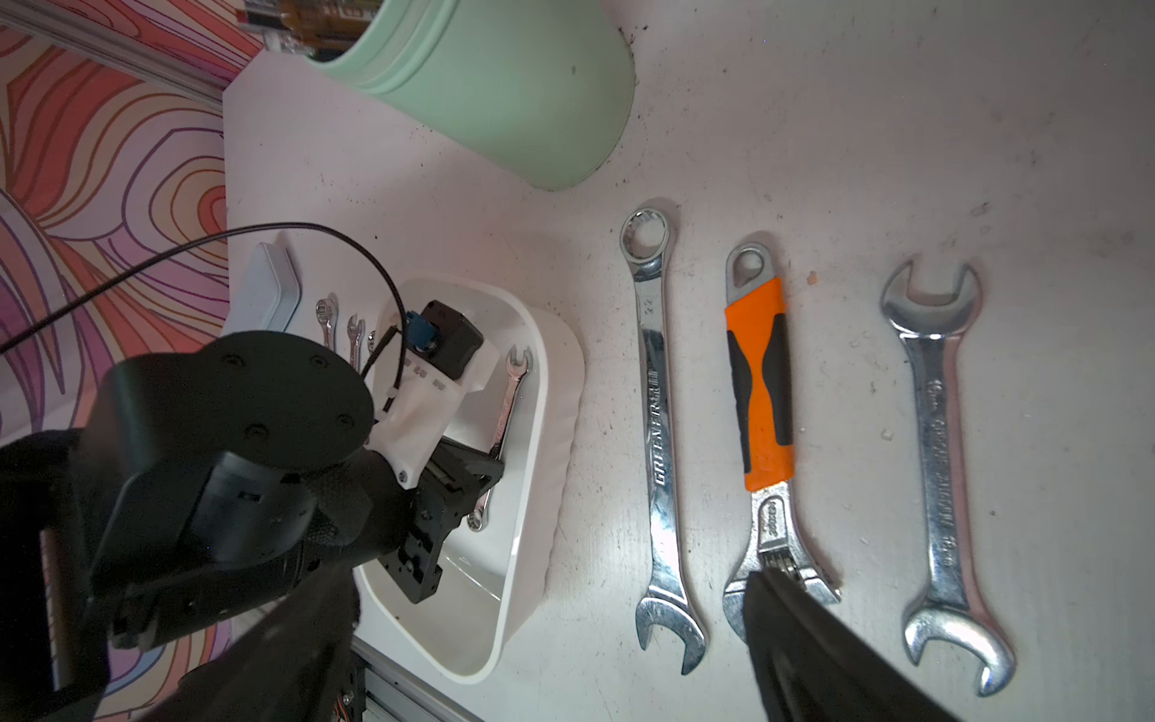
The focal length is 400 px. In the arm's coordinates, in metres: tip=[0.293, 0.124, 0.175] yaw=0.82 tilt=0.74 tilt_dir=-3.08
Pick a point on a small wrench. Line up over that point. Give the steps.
Small wrench: at (515, 367)
Going straight down, the gripper lands at: (723, 459)
Gap right in the image ≈ -0.153 m
Gap up in the image ≈ 0.049 m
Image right, in the arm's axes = (cos(yaw), sin(yaw)) = (cos(0.82), sin(0.82)) = (0.682, 0.731)
Image up, in the arm's axes = (-sin(yaw), cos(yaw)) = (-0.731, 0.682)
Move = gap right × image right + gap up × image up = -0.153 × (0.682, 0.731) + 0.049 × (-0.731, 0.682) = (-0.140, -0.078) m
Goal = tip + move = (0.293, 0.124) + (-0.140, -0.078) = (0.153, 0.046) m
Distance to move = √((-0.140)² + (-0.078)²) = 0.160 m
Lined up before the move (within 0.02 m)? 0.160 ≥ 0.02, so no
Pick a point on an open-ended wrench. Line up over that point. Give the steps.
Open-ended wrench: at (663, 607)
Going straight down, the gripper lands at: (723, 459)
Gap right in the image ≈ -0.034 m
Gap up in the image ≈ -0.089 m
Image right, in the arm's axes = (cos(yaw), sin(yaw)) = (cos(0.82), sin(0.82)) = (0.682, 0.731)
Image up, in the arm's axes = (-sin(yaw), cos(yaw)) = (-0.731, 0.682)
Move = gap right × image right + gap up × image up = -0.034 × (0.682, 0.731) + (-0.089) × (-0.731, 0.682) = (0.042, -0.086) m
Goal = tip + move = (0.293, 0.124) + (0.042, -0.086) = (0.335, 0.038) m
Distance to move = √(0.042² + (-0.086)²) = 0.096 m
Lined up before the move (within 0.02 m)? 0.096 ≥ 0.02, so no
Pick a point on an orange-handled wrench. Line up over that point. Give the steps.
Orange-handled wrench: at (755, 304)
Going straight down, the gripper lands at: (723, 459)
Gap right in the image ≈ 0.020 m
Gap up in the image ≈ 0.080 m
Image right, in the arm's axes = (cos(yaw), sin(yaw)) = (cos(0.82), sin(0.82)) = (0.682, 0.731)
Image up, in the arm's axes = (-sin(yaw), cos(yaw)) = (-0.731, 0.682)
Move = gap right × image right + gap up × image up = 0.020 × (0.682, 0.731) + 0.080 × (-0.731, 0.682) = (-0.045, 0.069) m
Goal = tip + move = (0.293, 0.124) + (-0.045, 0.069) = (0.248, 0.193) m
Distance to move = √((-0.045)² + 0.069²) = 0.082 m
Lined up before the move (within 0.02 m)? 0.082 ≥ 0.02, so no
